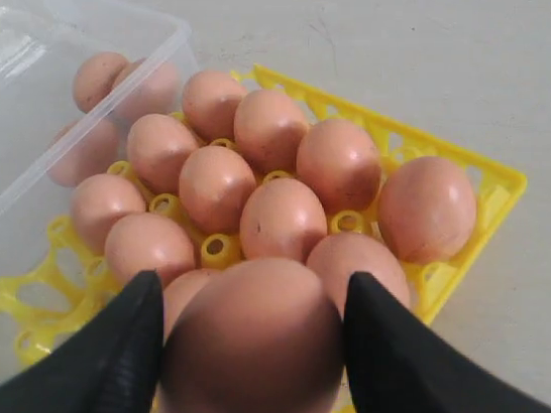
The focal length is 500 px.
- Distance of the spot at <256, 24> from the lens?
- 17.2 inches
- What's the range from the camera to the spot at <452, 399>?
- 2.8 inches
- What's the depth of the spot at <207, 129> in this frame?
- 11.7 inches
